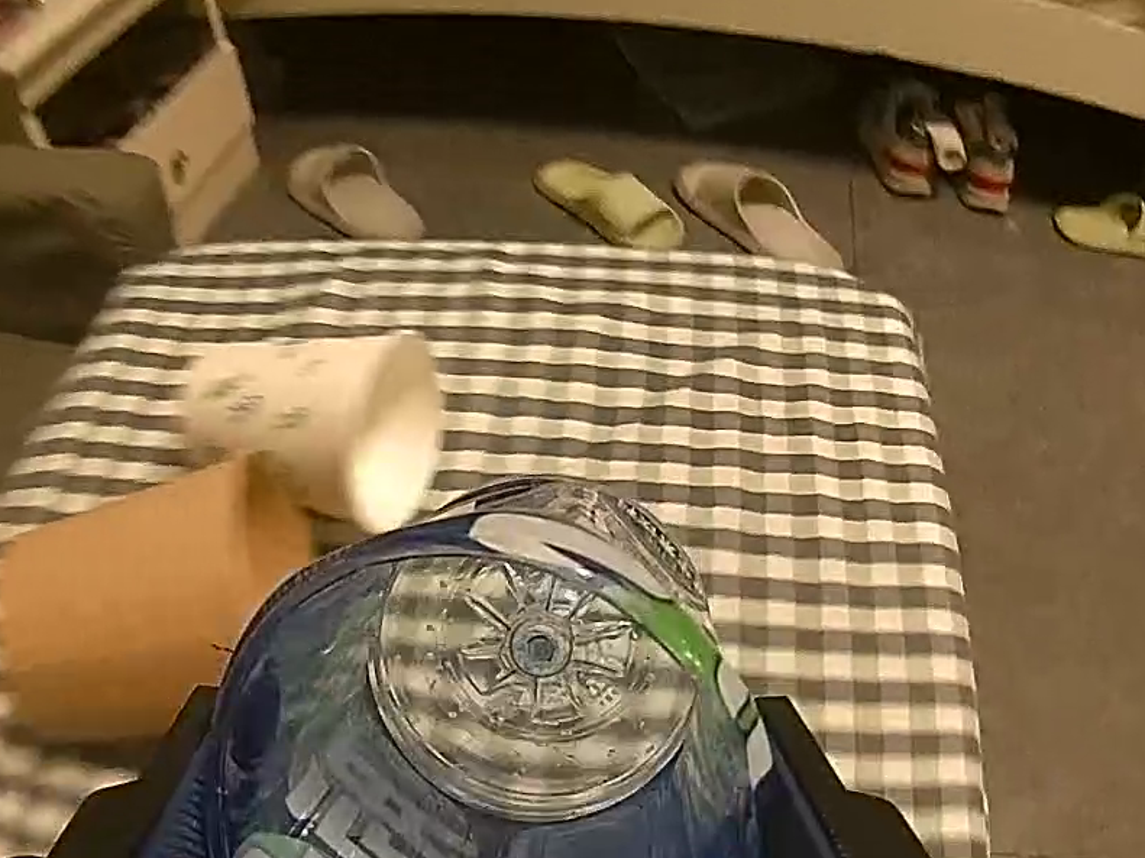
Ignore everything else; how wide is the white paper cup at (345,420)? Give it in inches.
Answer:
~2.3 inches.
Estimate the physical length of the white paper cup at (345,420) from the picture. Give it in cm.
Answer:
~9.4 centimetres.
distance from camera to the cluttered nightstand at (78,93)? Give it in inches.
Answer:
~38.6 inches.
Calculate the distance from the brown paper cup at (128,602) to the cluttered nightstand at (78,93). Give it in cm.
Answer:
~100.5 centimetres.
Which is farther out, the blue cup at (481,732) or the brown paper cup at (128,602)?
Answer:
The brown paper cup.
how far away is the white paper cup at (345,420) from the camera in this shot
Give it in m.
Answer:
~0.285 metres.
